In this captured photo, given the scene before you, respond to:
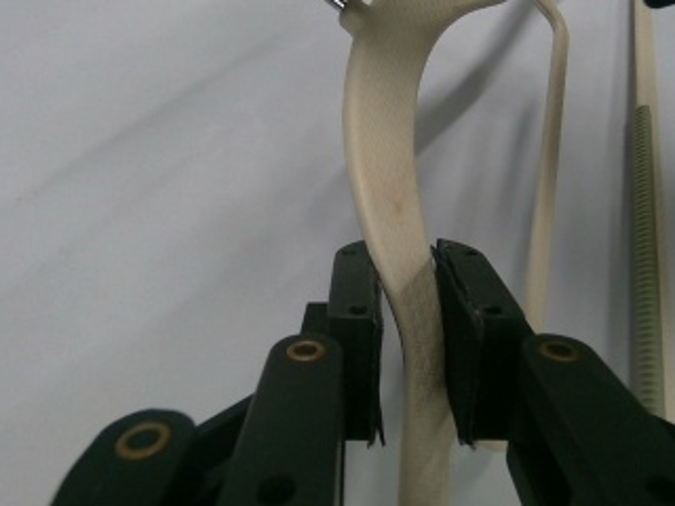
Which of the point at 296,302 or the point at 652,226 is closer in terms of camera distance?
the point at 296,302

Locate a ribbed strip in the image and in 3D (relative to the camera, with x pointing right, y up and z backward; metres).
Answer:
(646, 262), at (0.106, -0.003, -0.152)

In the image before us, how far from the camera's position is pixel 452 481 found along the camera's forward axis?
9.9 cm

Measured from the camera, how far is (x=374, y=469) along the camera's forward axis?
0.319 ft

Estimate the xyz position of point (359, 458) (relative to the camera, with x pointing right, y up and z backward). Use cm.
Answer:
(0.5, -4.4, -9.8)

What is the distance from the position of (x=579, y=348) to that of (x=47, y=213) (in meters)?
0.135

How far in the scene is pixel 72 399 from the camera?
0.109 metres

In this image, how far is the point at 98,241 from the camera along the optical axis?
128mm

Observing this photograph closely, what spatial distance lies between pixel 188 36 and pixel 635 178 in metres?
0.176

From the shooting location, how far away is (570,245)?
15.0 centimetres

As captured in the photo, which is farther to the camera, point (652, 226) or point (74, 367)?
point (652, 226)

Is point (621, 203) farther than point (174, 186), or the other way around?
point (621, 203)

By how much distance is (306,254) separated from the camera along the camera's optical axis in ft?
0.442

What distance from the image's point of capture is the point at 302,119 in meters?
0.157

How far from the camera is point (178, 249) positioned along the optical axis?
130 millimetres

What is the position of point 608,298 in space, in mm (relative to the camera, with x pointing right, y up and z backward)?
(87, -15, -143)

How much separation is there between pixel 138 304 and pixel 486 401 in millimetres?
91
